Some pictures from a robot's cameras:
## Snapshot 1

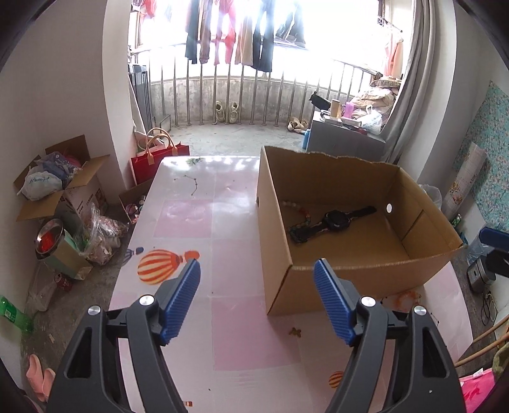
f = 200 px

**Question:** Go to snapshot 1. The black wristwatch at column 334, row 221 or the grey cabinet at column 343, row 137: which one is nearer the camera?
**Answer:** The black wristwatch.

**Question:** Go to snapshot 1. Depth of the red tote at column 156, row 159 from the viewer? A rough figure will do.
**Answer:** Approximately 96 cm.

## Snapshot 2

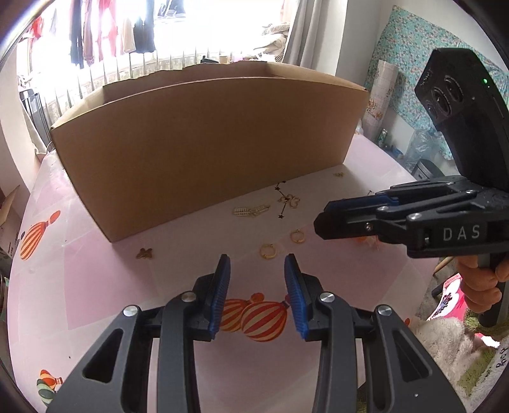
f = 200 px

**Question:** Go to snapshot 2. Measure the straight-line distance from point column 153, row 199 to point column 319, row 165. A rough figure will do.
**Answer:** Approximately 18 cm.

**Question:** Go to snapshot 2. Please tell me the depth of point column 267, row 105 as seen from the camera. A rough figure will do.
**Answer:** Approximately 13 cm.

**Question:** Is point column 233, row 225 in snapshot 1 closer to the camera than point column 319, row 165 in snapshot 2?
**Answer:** Nope.

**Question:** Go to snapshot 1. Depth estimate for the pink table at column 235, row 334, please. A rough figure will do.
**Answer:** Approximately 19 cm.

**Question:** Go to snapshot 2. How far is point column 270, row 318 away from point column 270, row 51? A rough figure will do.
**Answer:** Approximately 187 cm.

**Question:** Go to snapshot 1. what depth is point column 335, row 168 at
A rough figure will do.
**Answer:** Approximately 31 cm.

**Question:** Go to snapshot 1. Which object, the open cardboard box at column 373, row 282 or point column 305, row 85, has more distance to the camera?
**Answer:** Point column 305, row 85.

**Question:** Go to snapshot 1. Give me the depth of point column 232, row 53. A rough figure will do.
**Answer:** Approximately 137 cm.

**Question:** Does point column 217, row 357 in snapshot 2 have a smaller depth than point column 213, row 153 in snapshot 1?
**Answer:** Yep.

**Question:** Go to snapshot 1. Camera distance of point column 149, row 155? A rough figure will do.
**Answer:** Approximately 92 cm.

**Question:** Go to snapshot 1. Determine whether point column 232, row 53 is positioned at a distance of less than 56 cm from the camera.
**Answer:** Nope.

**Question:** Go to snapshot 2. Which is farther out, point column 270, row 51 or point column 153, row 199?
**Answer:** Point column 270, row 51.

